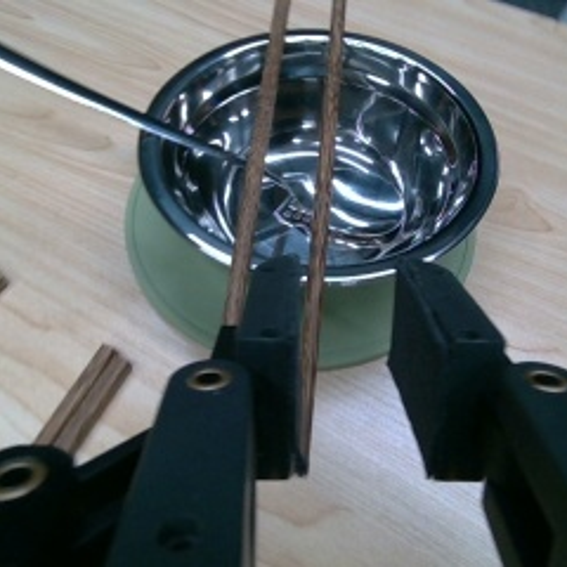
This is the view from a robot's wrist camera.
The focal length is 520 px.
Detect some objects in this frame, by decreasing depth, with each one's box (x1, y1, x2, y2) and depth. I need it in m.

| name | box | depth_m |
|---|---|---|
| shiny metal bowl | [139, 31, 498, 284] | 0.229 |
| green round coaster | [125, 177, 475, 369] | 0.217 |
| brown wooden chopstick | [35, 345, 130, 454] | 0.189 |

